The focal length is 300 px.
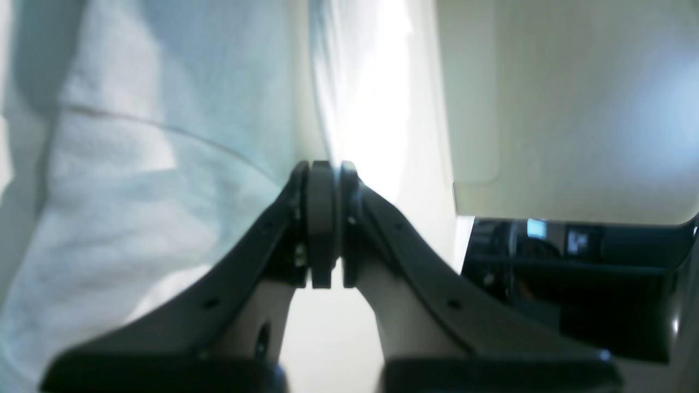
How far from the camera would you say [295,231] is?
0.092 meters

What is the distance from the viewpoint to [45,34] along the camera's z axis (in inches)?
4.09

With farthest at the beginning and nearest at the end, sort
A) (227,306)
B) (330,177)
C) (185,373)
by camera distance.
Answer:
(330,177) → (227,306) → (185,373)

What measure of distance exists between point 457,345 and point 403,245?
0.028 metres

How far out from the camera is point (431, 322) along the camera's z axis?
0.056 m

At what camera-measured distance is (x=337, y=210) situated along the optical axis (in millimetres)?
98

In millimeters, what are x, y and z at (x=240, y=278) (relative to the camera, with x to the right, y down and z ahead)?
(-23, 18, 64)

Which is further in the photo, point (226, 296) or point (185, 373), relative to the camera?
point (226, 296)

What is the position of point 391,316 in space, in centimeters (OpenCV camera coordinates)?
(1.1, 3.0, 7.6)

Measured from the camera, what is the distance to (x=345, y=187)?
0.334ft

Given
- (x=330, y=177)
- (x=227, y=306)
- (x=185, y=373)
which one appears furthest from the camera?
(x=330, y=177)

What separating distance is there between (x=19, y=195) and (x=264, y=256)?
0.104m

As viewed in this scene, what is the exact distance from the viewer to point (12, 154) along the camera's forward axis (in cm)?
10.0

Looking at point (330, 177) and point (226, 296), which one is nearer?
point (226, 296)

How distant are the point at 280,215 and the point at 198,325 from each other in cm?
4.0

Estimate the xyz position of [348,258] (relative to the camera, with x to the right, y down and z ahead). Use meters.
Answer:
(0.000, 0.021, 0.100)

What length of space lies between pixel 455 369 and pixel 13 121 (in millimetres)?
149

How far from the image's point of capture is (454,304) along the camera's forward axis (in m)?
0.059

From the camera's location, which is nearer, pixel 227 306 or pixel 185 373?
pixel 185 373

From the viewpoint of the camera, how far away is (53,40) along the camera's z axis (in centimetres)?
10.4

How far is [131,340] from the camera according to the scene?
0.048 meters

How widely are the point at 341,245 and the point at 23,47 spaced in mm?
127

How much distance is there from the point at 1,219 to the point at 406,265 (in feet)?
0.449
